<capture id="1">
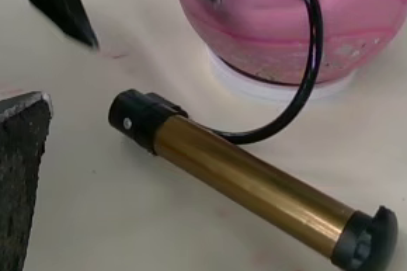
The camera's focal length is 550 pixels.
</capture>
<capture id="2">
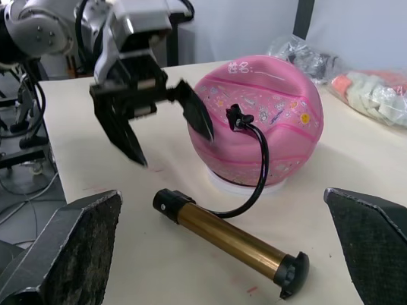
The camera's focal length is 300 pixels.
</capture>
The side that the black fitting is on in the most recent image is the right.
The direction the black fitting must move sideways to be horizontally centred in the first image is left.
